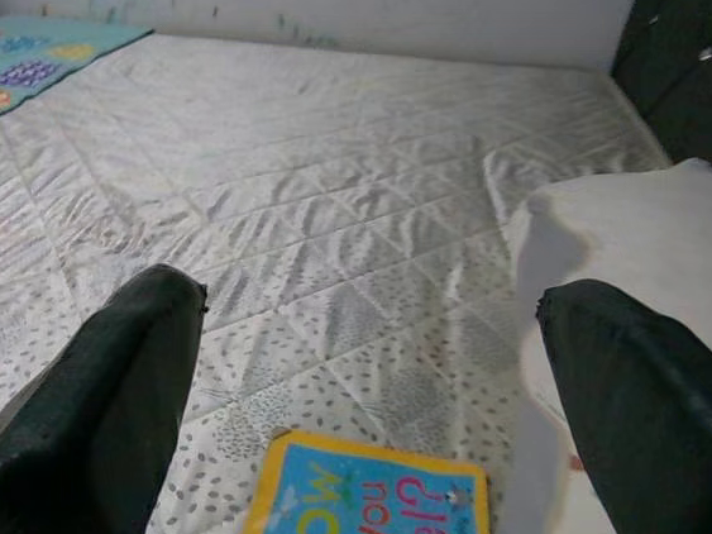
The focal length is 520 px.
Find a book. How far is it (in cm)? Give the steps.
Pixel: (343, 510)
Edge pixels: (252, 505), (487, 505)
Size in the image = 487 − 252 = 235 px
Actual size ≈ 18.9 cm
Depth = focal length × actual size ÷ size in the image = 520 × 18.9 ÷ 235 = 41.8 cm
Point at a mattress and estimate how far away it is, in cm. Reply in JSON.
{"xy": [338, 191], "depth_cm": 79.4}
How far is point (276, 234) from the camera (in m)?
0.70
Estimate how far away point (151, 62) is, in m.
1.24
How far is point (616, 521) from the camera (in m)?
0.08
